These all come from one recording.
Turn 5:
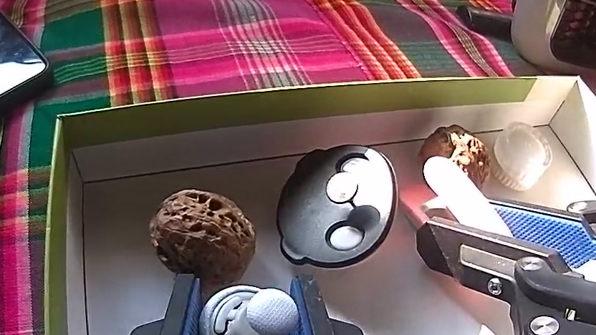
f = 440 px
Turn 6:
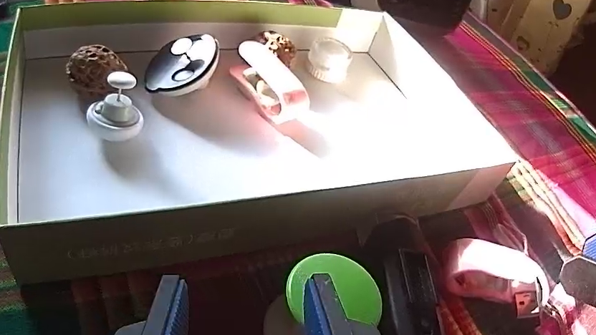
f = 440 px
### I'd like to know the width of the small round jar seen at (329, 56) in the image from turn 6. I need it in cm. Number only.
2.7

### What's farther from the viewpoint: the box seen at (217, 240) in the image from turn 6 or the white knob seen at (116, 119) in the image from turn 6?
white knob

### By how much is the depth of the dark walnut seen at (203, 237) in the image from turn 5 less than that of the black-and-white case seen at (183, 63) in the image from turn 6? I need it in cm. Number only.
10.4

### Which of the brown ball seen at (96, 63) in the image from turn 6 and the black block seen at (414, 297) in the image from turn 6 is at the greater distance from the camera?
brown ball

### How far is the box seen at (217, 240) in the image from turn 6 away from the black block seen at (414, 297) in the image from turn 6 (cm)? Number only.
7.6

